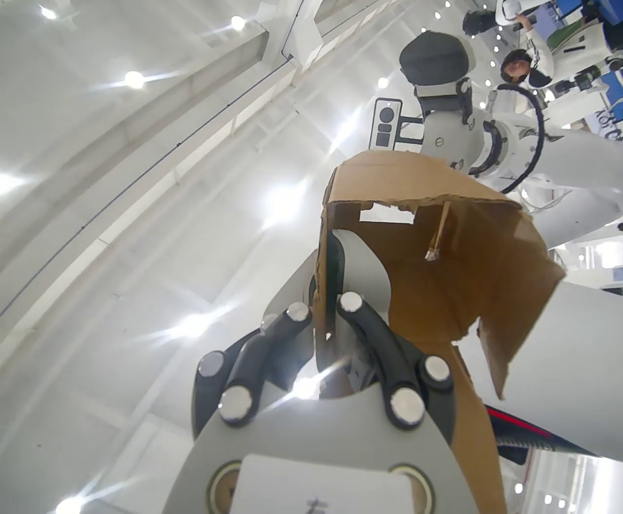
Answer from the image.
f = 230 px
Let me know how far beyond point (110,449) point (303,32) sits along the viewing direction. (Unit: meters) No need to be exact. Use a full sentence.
In this image, point (303,32) is behind point (110,449) by roughly 1.1 metres.
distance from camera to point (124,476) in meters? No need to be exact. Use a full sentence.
Measured from the camera, point (124,476) is 2.7 metres away.
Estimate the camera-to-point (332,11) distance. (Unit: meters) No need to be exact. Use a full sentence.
Looking through the camera, point (332,11) is about 4.5 metres away.
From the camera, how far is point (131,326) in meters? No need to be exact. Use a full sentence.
Measured from the camera, point (131,326) is 3.2 metres away.
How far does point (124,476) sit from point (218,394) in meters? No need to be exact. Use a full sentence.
The straight-line distance between point (218,394) and point (124,476) is 4.9 metres.
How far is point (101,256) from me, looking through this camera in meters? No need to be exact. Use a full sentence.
The camera sees point (101,256) at a depth of 3.2 metres.
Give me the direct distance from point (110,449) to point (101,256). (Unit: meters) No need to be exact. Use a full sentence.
Point (101,256) lies at a distance from point (110,449) of about 2.7 metres.
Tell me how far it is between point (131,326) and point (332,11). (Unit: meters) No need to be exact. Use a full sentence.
Going straight from point (131,326) to point (332,11) covers 6.7 metres.
